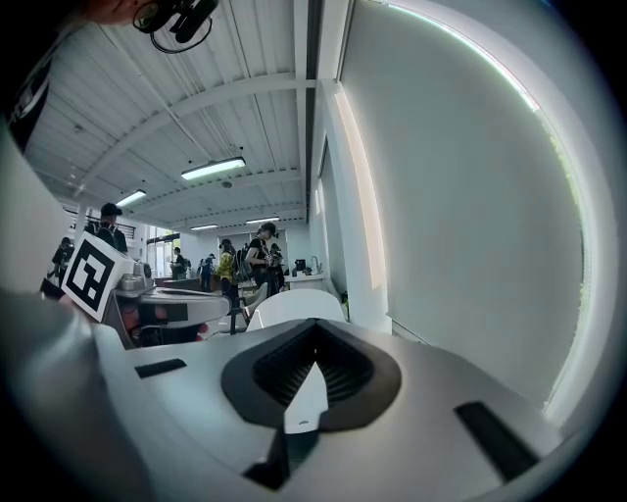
Along the camera's viewing axis, the surface at (257, 267) is 1.78 meters out.
Along the camera's viewing axis, the surface at (273, 278) is 1.79 meters out.
Along the camera's viewing axis, the surface at (190, 158) is 1.87 meters out.
Along the camera's viewing axis, the surface at (272, 186) is 3.29 meters out.
Along the camera's viewing axis, the surface at (293, 257) is 3.65 meters out.
